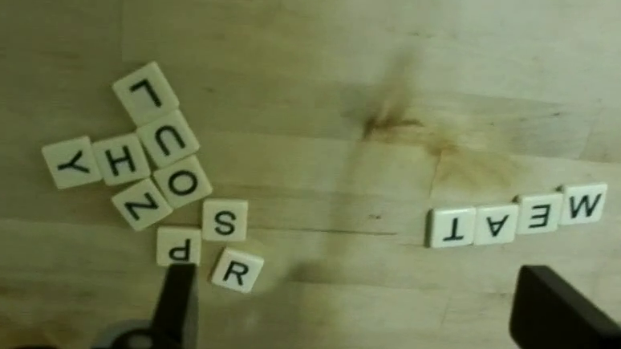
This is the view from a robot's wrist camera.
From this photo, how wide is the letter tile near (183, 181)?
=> It measures about 20 millimeters.
